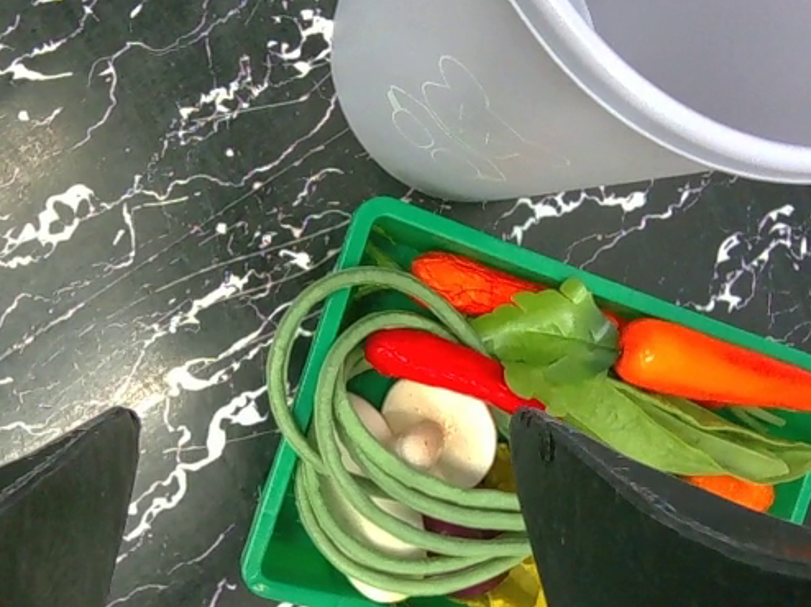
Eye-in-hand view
> Along the gripper's pointing direction, how far is the fingertip plane from the green basket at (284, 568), in centimeters? A rough figure will do. Use a full sentence.
The gripper's remaining advance to be level with the green basket is 7 cm.
> tcp to the light-grey trash bin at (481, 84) along the approach axis, how far
In centimeters, please. A rough figure will do. Use a full sentence.
Along the gripper's pointing direction, the light-grey trash bin lies ahead of the fingertips by 14 cm.
> Gripper pointing at the light-grey trash bin with under 2 cm of offset from its axis? True or false?
False
> By how much, and which way, is the green basket off to the side of the gripper, in centimeters? A rough figure will do. Use a full sentence.
Measured left/right from the fingertips, the green basket sits 3 cm to the left.
